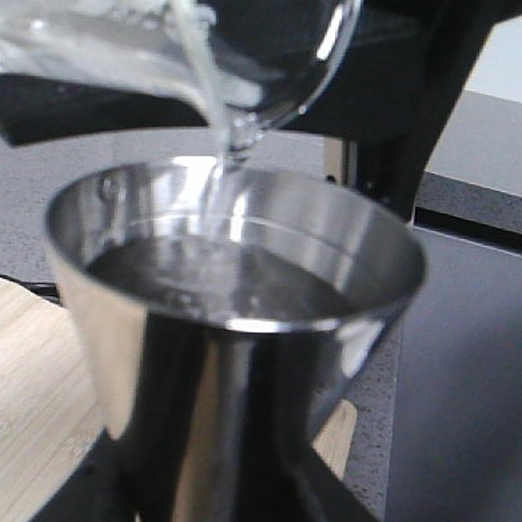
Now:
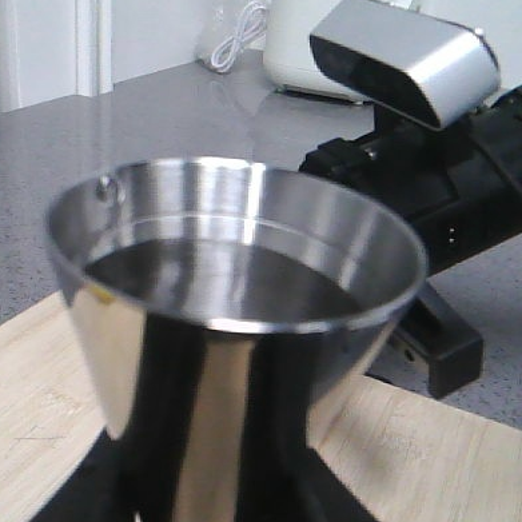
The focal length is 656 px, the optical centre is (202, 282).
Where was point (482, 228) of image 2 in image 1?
hidden
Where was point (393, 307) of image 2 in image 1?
moved
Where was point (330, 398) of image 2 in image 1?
moved
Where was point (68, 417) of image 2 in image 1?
out of view
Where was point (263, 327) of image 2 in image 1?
moved
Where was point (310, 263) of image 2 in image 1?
moved
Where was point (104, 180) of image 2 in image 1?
moved
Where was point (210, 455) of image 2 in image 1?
moved
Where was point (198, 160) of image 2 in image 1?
moved
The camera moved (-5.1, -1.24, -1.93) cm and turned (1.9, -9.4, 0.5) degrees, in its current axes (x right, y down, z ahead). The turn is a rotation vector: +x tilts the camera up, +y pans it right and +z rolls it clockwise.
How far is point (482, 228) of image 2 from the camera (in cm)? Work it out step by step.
Same point in image 1: hidden, so can't triangulate
Depth by eye ~ 27.0 cm
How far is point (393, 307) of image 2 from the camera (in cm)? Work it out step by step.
Same point in image 1: it moved, so can't triangulate
Depth by eye ~ 6.9 cm
